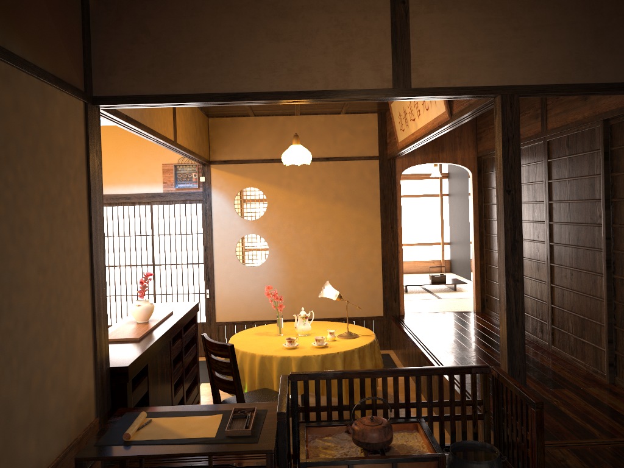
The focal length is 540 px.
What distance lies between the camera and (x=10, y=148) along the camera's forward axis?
212cm

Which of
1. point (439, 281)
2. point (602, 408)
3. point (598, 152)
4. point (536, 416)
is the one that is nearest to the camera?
point (536, 416)

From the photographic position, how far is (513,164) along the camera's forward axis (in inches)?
119

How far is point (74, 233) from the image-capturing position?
8.84ft

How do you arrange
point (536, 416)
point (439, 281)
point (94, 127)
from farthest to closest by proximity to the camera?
point (439, 281) → point (94, 127) → point (536, 416)

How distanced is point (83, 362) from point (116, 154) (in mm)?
4537

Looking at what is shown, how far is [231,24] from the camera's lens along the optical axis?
2971 mm

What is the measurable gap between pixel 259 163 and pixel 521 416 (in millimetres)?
4844

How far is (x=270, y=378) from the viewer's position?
428 centimetres

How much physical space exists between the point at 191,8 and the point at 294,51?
607mm

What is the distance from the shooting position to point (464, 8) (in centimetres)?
300

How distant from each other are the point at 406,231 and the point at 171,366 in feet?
38.9

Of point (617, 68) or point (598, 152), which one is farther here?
point (598, 152)

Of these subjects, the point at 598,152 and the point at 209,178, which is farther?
the point at 209,178

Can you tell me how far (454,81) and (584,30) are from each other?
780 millimetres

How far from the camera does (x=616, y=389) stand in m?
3.97

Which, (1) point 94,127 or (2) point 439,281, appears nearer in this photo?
(1) point 94,127

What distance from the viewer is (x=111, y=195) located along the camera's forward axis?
6.81 m

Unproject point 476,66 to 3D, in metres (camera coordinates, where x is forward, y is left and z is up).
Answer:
(3.01, -0.92, 0.84)

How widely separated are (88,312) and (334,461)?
4.85 feet

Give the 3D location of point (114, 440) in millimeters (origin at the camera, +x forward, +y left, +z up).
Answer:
(2537, 926, -1042)

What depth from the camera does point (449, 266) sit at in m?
11.2

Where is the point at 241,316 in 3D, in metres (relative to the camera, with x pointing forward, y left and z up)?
(6.88, 0.90, -1.25)
